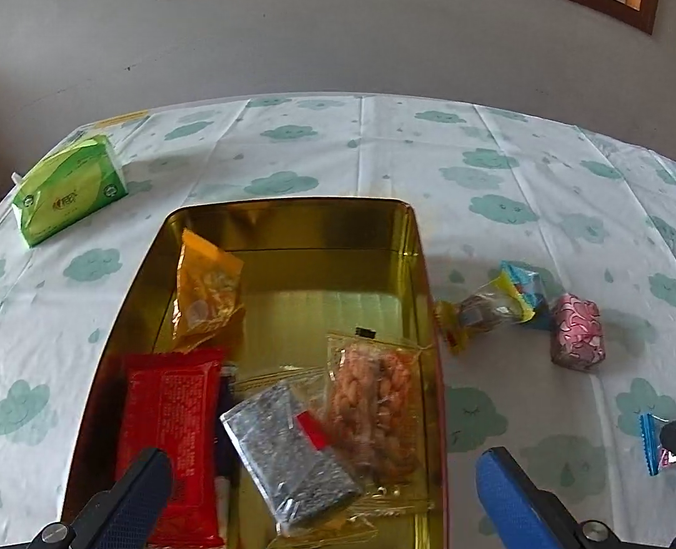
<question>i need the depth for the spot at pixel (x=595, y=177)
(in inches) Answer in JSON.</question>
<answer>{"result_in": 15.8}</answer>
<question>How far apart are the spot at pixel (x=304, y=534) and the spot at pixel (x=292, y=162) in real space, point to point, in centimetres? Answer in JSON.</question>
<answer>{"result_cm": 35.0}</answer>
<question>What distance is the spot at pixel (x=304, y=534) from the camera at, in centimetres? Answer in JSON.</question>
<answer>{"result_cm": 14.5}</answer>
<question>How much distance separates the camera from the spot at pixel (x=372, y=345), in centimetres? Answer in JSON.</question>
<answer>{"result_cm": 21.3}</answer>
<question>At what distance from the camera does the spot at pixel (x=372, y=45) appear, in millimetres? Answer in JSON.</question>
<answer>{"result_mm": 1026}</answer>
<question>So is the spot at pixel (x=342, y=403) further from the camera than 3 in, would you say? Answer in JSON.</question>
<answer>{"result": true}</answer>
